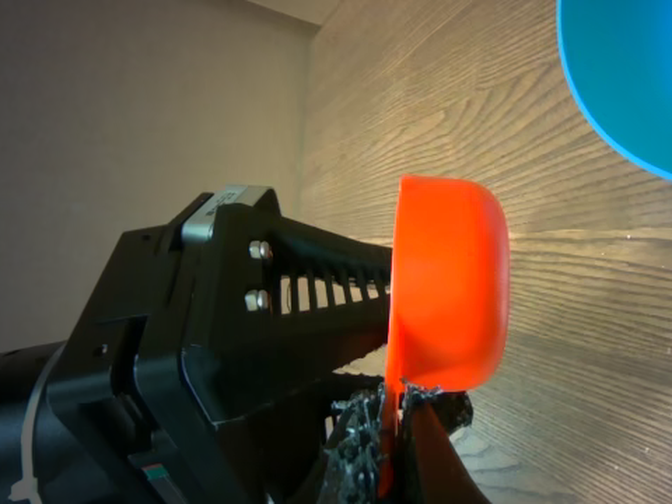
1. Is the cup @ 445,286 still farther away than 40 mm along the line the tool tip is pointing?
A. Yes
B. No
B
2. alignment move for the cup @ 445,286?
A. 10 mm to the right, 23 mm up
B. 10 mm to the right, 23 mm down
A
